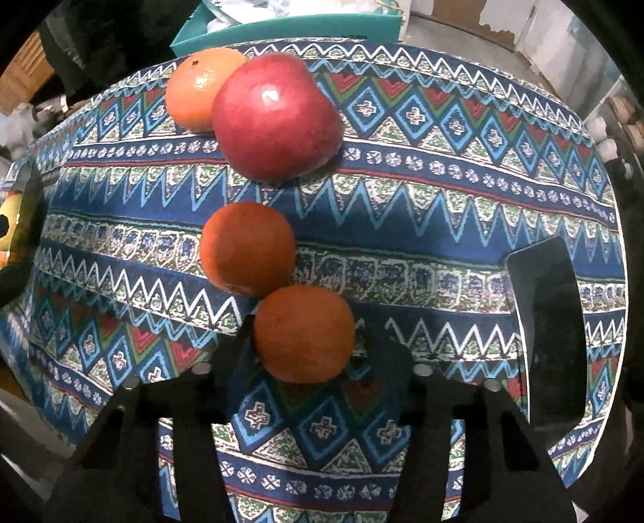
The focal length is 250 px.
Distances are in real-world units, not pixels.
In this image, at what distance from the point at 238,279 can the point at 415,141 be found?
14.3cm

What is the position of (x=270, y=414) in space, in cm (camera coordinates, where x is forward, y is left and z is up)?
(11.5, 2.2, -8.3)

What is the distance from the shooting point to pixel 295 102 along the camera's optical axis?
8.9cm

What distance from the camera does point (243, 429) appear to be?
0.366ft

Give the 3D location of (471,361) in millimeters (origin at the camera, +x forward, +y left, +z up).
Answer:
(114, -93, -59)

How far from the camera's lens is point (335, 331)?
95 millimetres

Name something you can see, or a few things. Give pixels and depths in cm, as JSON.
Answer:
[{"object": "red apple", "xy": [275, 116], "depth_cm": 9.1}, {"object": "large orange", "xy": [197, 93], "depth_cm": 11.5}, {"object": "patterned tablecloth", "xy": [423, 192], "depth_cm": 14.1}]

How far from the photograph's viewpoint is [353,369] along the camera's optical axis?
121mm

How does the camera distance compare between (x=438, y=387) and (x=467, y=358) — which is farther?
(x=467, y=358)

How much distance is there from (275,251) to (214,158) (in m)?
0.100

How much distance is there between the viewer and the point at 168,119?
0.163m

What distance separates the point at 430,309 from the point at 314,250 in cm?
7.4

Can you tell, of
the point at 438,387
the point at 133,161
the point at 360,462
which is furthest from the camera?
the point at 133,161

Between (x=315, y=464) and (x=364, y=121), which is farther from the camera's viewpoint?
(x=364, y=121)

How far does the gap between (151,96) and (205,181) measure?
0.428 ft

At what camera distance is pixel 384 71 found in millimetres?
142

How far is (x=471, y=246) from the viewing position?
0.131 meters

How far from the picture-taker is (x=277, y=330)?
9.5cm
